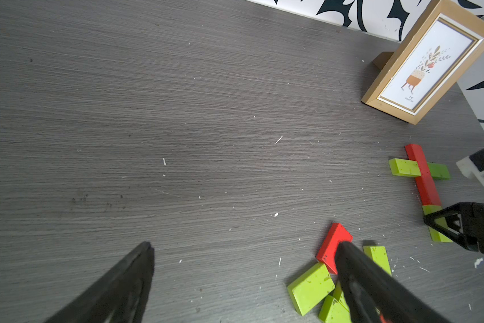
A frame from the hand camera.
### I need the actual distance from the red block at pixel (337, 235) to the lime green block at pixel (309, 289), not the on-screen one.
~8.3 centimetres

### Let me know the length of the lime green block at pixel (309, 289).
~6.1 centimetres

### Could you figure out which of the lime green block at pixel (309, 289) and the red block at pixel (337, 235) is farther away?
the red block

